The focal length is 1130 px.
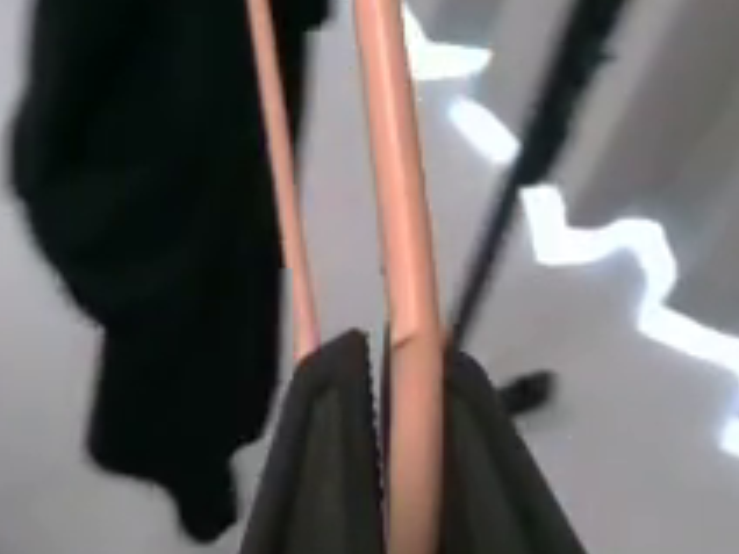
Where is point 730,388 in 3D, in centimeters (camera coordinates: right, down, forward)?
(45.5, 14.4, 145.9)

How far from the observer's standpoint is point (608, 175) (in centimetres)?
164.0

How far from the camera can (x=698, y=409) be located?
4.699 ft

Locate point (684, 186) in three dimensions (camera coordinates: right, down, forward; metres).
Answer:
(0.426, -0.121, 1.589)

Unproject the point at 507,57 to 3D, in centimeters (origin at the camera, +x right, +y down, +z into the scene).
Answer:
(20.1, -32.6, 174.6)

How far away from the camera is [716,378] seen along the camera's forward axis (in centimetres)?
146.3

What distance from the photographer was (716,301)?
1.536 m

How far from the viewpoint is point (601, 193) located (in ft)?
5.329

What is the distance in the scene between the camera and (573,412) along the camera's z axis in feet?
4.592

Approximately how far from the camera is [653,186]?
1.620 meters

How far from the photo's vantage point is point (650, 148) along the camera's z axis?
163.3 centimetres

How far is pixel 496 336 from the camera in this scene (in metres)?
1.447
